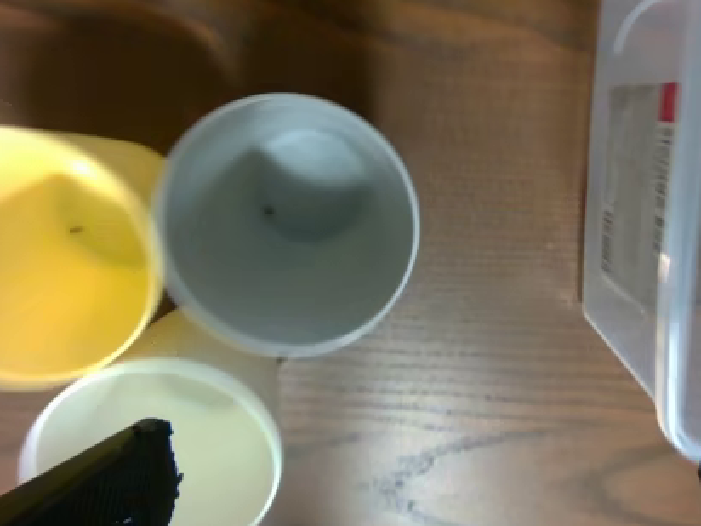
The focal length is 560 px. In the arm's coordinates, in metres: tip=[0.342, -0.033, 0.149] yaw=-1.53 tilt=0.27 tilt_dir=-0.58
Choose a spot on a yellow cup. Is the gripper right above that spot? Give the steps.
Yellow cup: pixel (21, 263)
Spot straight below the gripper: (382, 287)
Error right in the image ≈ -0.128 m
Error up in the image ≈ 0.003 m
Image right, in the arm's axes = (cos(yaw), sin(yaw)) = (cos(-1.53), sin(-1.53)) = (0.041, -0.999)
Image up, in the arm's axes = (-sin(yaw), cos(yaw)) = (0.999, 0.041)
Move = error right × image right + error up × image up = -0.128 × (0.041, -0.999) + 0.003 × (0.999, 0.041) = (-0.002, 0.128) m
New position = tip + move = (0.342, -0.033) + (-0.002, 0.128) = (0.340, 0.095) m
Length of the move = √((-0.002)² + 0.128²) = 0.128 m
Lined up (within 0.02 m)? 0.128 ≥ 0.02, so no
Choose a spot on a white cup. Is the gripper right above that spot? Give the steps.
White cup: pixel (284, 205)
Spot straight below the gripper: (382, 287)
Error right in the image ≈ -0.037 m
Error up in the image ≈ 0.017 m
Image right, in the arm's axes = (cos(yaw), sin(yaw)) = (cos(-1.53), sin(-1.53)) = (0.041, -0.999)
Image up, in the arm's axes = (-sin(yaw), cos(yaw)) = (0.999, 0.041)
Move = error right × image right + error up × image up = -0.037 × (0.041, -0.999) + 0.017 × (0.999, 0.041) = (0.015, 0.038) m
New position = tip + move = (0.342, -0.033) + (0.015, 0.038) = (0.357, 0.005) m
Length of the move = √(0.015² + 0.038²) = 0.041 m
Lined up (within 0.02 m)? 0.041 ≥ 0.02, so no
